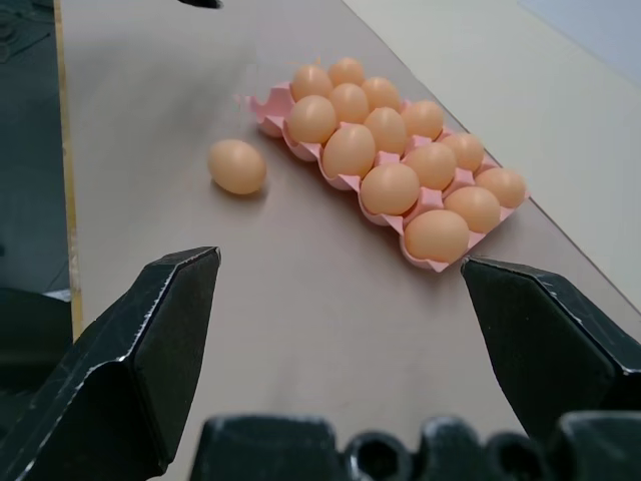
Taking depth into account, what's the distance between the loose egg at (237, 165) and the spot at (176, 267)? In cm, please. 22.2 cm
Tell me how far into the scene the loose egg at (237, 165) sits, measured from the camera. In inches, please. 11.4 in
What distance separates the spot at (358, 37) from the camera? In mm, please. 538 mm
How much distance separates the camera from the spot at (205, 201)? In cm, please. 30.1 cm
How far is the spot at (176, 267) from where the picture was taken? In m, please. 0.076 m
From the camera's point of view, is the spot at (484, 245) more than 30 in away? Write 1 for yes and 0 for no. 0
